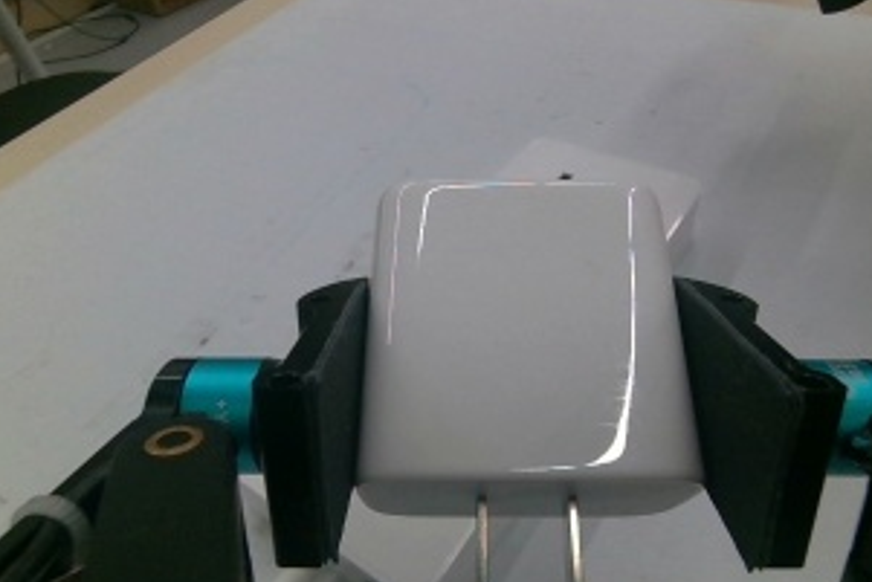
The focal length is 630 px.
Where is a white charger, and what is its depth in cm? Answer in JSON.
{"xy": [528, 415], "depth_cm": 7.7}
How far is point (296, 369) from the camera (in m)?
0.066
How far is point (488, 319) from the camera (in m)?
0.083
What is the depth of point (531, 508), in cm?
8.1
